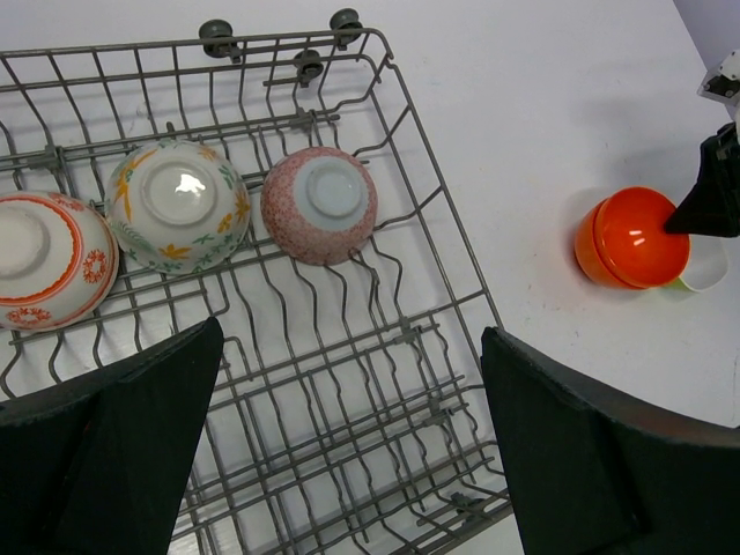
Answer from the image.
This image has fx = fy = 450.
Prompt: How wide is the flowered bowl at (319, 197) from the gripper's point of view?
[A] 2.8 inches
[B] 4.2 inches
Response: [B]

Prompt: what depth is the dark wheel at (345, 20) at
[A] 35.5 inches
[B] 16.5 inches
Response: [B]

